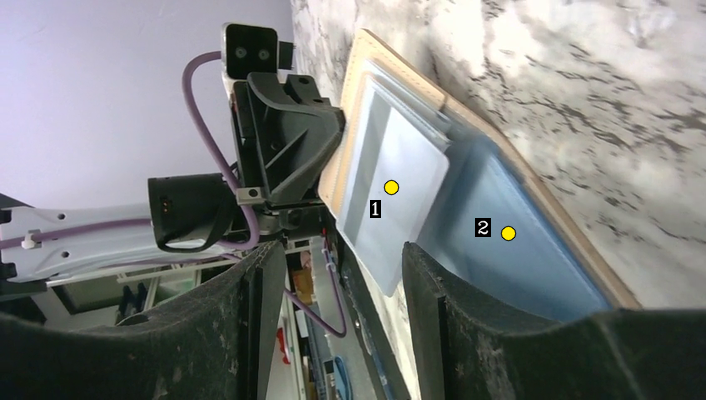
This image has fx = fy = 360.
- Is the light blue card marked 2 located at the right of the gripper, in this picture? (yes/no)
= yes
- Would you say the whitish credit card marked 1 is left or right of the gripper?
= right
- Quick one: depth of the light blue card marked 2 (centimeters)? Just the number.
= 11.5
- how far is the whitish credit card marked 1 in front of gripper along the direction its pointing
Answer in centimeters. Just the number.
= 2.2
